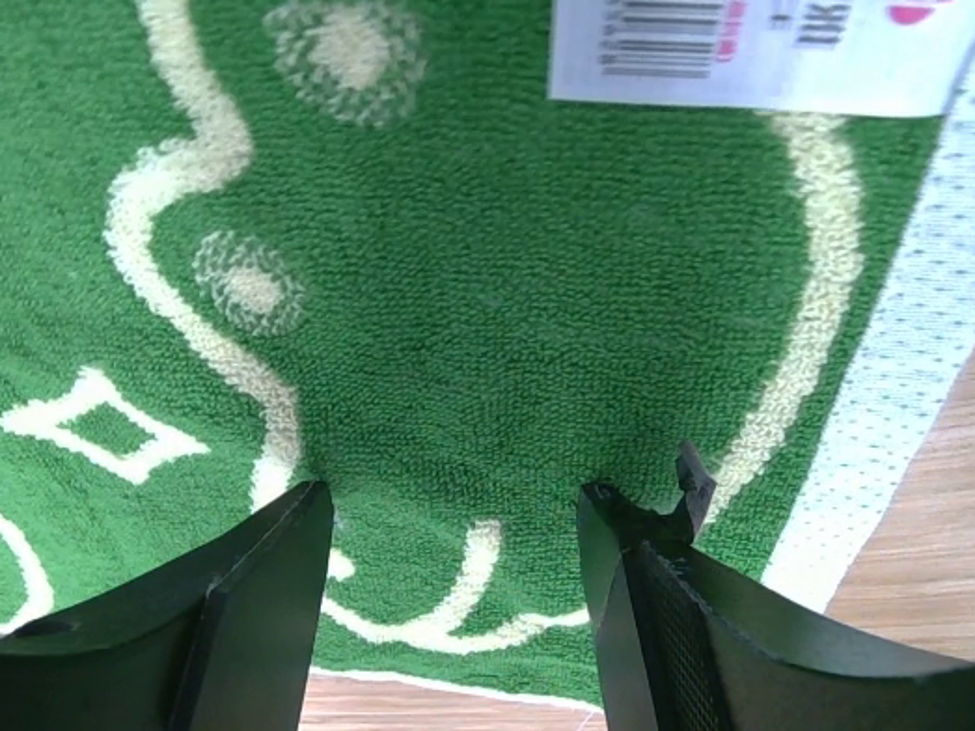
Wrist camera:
Q: Question for the scene: gripper goes 30 mm ahead in its facing direction — is the green towel at (228, 232) still beyond it?
A: No.
Q: Right or left: which way to slide the gripper toward the green towel at (228, 232)?
A: Left.
Q: Relative to the gripper, how far over to the left or right is the white tag at (849, 38)?
A: Right: 49 mm.
Q: how far ahead along the gripper direction is the white tag at (849, 38)
A: 7 mm.
